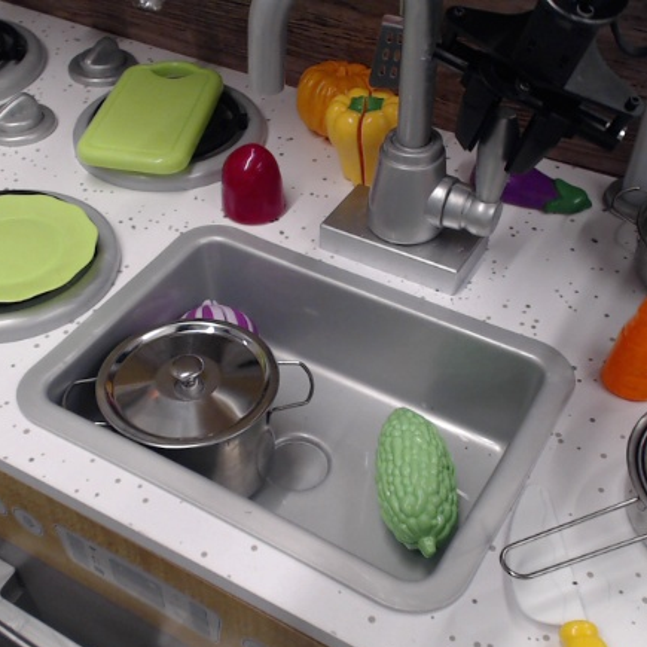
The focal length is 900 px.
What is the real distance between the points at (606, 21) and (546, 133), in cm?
6.9
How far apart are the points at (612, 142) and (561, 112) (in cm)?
3.0
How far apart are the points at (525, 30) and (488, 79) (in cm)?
3.4
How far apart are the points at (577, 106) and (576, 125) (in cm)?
1.3
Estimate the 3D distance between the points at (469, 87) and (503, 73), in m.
0.02
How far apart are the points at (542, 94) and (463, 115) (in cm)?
4.0
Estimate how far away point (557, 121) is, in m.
0.43
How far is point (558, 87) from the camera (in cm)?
42.2
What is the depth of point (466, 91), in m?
0.45
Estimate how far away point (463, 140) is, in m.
0.47
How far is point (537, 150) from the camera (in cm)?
45.5
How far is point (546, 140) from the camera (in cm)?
44.6
